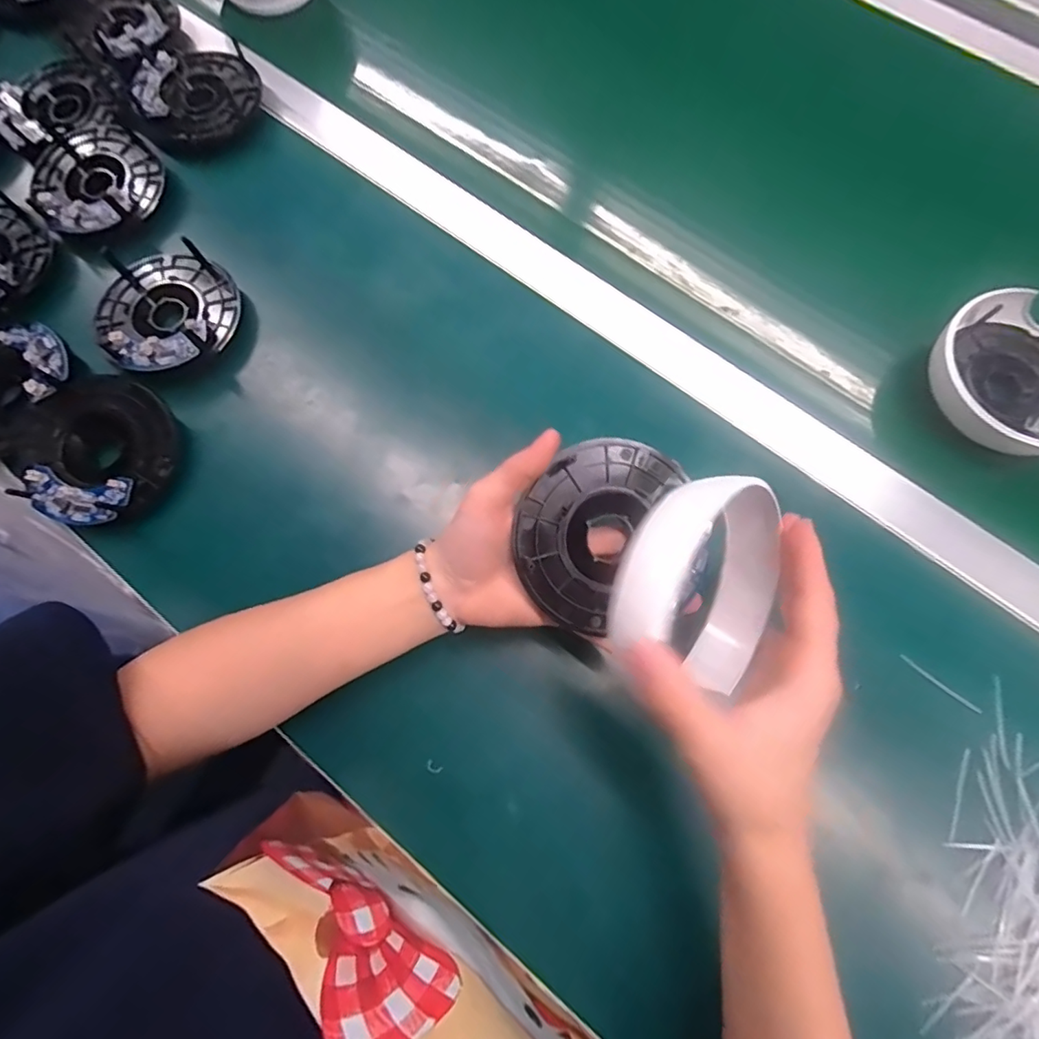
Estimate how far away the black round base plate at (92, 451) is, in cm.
37.4
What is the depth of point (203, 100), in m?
0.45
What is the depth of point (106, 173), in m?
0.43
